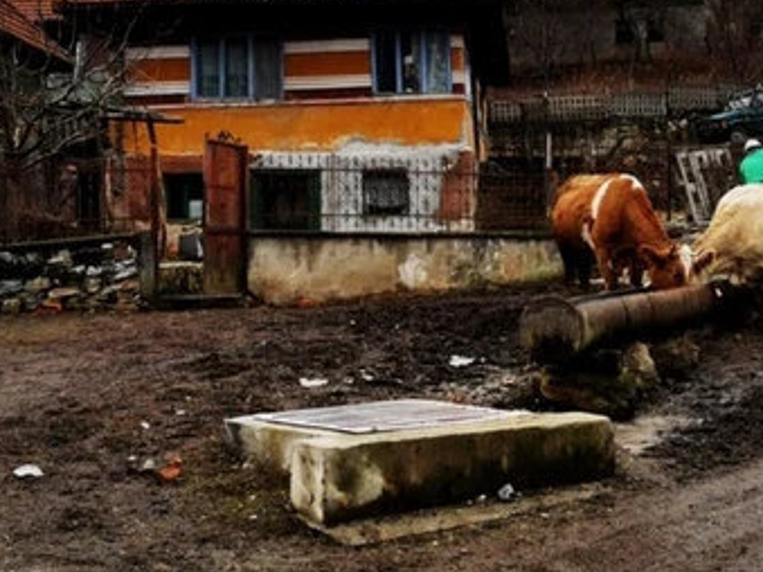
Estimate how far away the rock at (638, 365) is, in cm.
886.7
